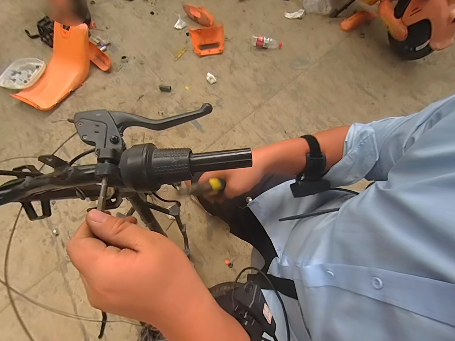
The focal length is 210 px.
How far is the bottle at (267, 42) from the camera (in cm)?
148.0
